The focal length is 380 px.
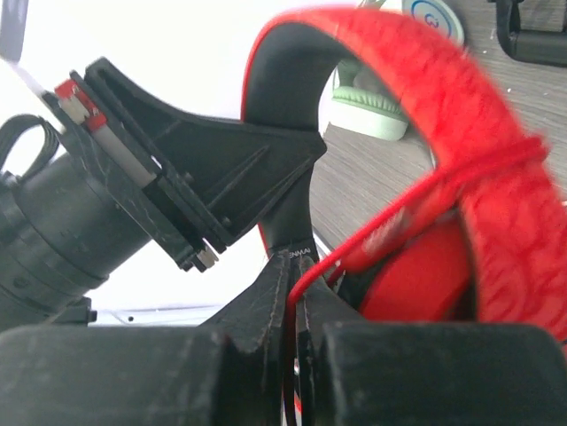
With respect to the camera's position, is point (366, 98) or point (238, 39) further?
point (238, 39)

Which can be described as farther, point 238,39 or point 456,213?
point 238,39

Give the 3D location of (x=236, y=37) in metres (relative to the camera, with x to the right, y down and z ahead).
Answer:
(-0.074, -0.275, 0.607)

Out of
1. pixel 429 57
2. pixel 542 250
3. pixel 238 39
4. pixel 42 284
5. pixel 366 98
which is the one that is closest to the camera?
pixel 542 250

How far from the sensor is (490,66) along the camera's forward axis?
38.4 centimetres

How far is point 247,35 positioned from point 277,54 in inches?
19.64

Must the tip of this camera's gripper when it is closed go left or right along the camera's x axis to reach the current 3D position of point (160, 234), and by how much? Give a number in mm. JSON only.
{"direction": "left", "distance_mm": 55}

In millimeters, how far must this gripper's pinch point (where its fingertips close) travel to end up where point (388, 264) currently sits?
56

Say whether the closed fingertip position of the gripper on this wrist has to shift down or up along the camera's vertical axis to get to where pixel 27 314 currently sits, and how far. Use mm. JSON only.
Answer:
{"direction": "down", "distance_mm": 25}

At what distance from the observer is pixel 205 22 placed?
579 millimetres

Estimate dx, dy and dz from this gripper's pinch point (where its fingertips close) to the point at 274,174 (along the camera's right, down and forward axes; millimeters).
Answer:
(-8, -40, 53)

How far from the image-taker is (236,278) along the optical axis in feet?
2.677

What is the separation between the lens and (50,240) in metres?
0.165

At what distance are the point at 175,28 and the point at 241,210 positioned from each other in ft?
1.568

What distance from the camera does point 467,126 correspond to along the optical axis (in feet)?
0.295

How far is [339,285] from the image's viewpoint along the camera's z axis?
112mm

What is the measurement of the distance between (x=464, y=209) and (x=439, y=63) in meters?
0.042

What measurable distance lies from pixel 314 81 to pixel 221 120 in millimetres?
49

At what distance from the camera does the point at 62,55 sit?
52.8cm

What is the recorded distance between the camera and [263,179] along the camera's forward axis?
0.200 meters

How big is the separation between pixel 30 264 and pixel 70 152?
53 millimetres

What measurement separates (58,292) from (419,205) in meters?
0.160

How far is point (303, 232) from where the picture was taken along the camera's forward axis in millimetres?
220

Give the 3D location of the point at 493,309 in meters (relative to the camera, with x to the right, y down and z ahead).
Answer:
(0.047, 0.021, 0.082)

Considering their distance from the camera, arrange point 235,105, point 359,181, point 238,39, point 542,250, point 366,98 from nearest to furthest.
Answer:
1. point 542,250
2. point 366,98
3. point 359,181
4. point 238,39
5. point 235,105

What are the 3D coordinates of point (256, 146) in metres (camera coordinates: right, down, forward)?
(-0.013, -0.033, 0.195)
